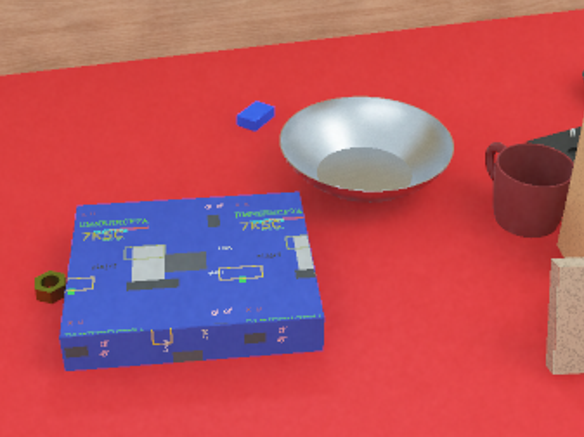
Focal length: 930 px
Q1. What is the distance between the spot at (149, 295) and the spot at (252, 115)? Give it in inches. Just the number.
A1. 13.0

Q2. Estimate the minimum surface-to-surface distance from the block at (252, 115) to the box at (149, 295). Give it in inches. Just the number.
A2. 6.6

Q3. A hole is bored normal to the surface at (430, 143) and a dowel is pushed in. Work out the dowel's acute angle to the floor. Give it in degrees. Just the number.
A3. 43

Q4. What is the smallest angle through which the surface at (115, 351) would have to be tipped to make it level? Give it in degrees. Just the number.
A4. 90

